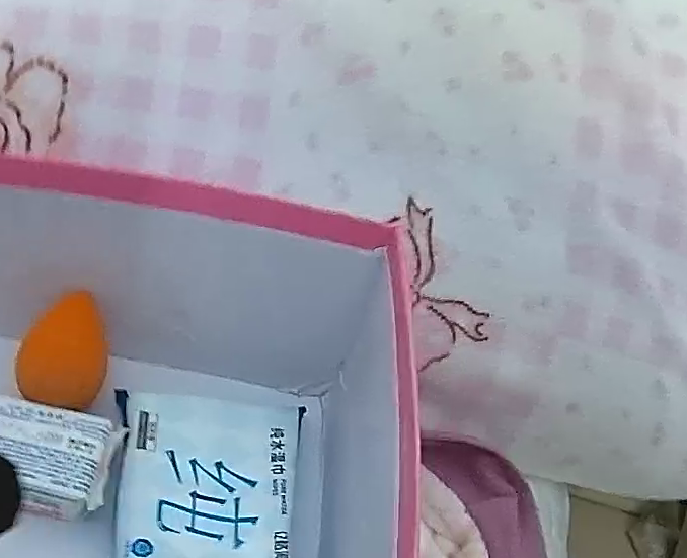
Operator: pixel (277, 553) vs pixel (515, 341), which is further away
(A) pixel (277, 553)
(B) pixel (515, 341)
Robot: B
Operator: the depth at pixel (181, 84)?
(A) 936 millimetres
(B) 194 millimetres
(C) 328 millimetres
(D) 554 millimetres
Robot: C
Operator: Say the depth of pixel (383, 6).
(A) 177 millimetres
(B) 622 millimetres
(C) 95 millimetres
(D) 332 millimetres
Robot: D
Operator: pixel (146, 83) further than 610 millimetres from cam
(A) Yes
(B) No
Robot: B
Operator: From pixel (279, 516), how far is pixel (181, 84)?
(A) 127 millimetres
(B) 193 millimetres
(C) 84 millimetres
(D) 55 millimetres
Robot: B
